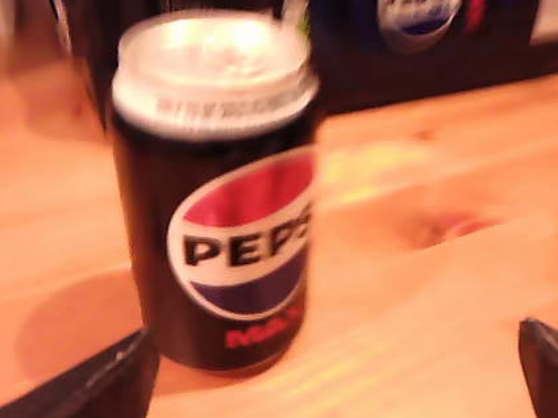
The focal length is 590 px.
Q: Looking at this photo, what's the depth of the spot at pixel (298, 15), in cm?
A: Somewhere near 33.0 centimetres.
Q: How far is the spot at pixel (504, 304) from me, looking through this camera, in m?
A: Maybe 0.247 metres.
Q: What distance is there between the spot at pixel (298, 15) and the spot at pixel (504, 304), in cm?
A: Somewhere around 18.9 centimetres.
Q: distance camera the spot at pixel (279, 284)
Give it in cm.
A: That's 19.2 centimetres.
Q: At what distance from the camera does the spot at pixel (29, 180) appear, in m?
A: It's 0.311 metres away.
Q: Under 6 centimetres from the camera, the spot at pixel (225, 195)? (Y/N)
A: N.
